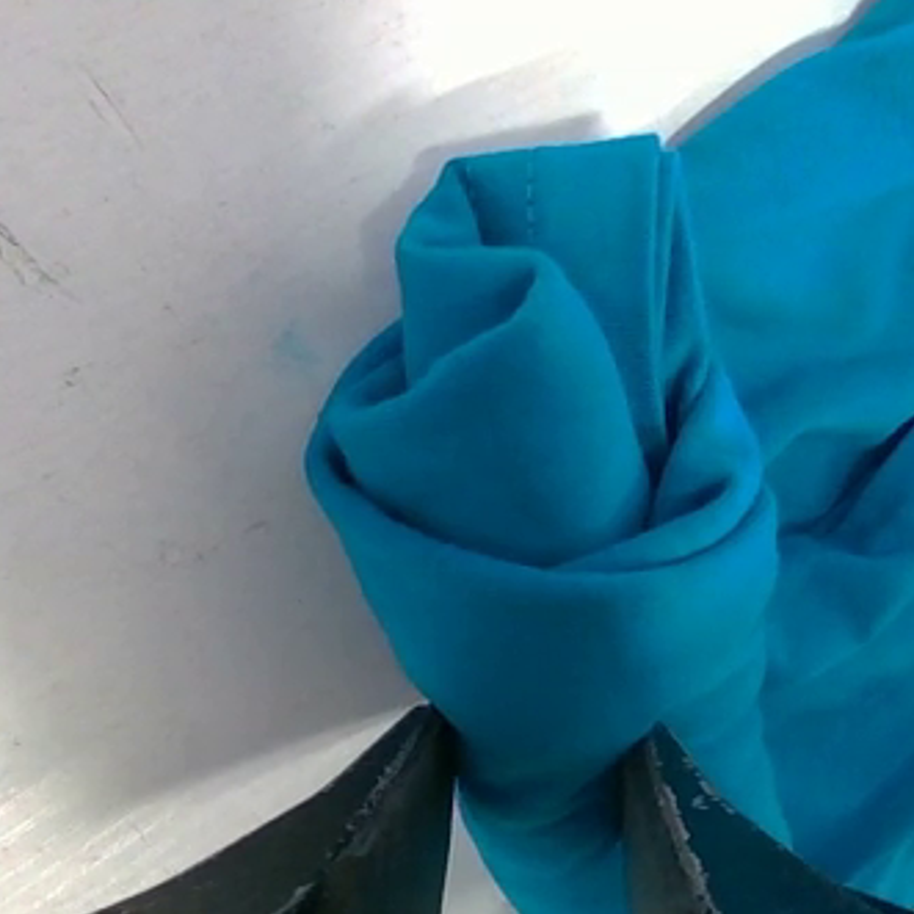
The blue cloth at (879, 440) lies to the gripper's right.
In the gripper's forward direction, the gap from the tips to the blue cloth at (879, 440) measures 47mm.
